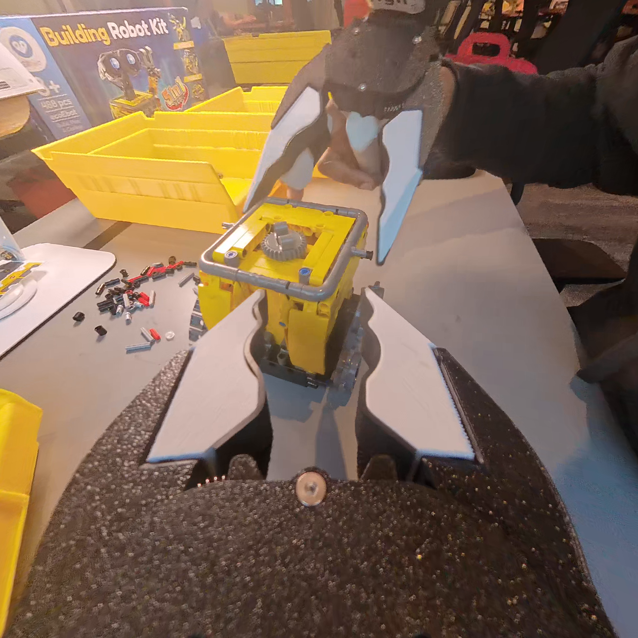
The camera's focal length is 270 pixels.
(1) Depth of the point at x=265, y=14 from the viewer?
(A) 19.2 inches (B) 34.0 inches
Solution: (B)
(2) Depth of the point at x=584, y=211 from the viewer?
(A) 43.0 inches (B) 101.3 inches (C) 66.0 inches
Solution: (C)
(3) Depth of the point at x=110, y=353 from the viewer?
(A) 10.3 inches (B) 19.6 inches
Solution: (A)
(4) Depth of the point at x=176, y=446 from the viewer?
(A) 4.0 inches (B) 2.5 inches (C) 10.6 inches (D) 6.5 inches
Solution: (B)
(5) Depth of the point at x=241, y=336 from the viewer?
(A) 3.9 inches (B) 1.8 inches (C) 17.3 inches (D) 8.2 inches
Solution: (A)
(6) Depth of the point at x=405, y=342 from the viewer?
(A) 9.1 inches (B) 14.0 inches (C) 3.8 inches (D) 5.9 inches
Solution: (C)
(7) Tell me how far it is between the point at x=584, y=211 and the point at x=405, y=342.
(A) 37.0 inches (B) 93.2 inches (C) 23.3 inches (D) 58.7 inches
Solution: (B)
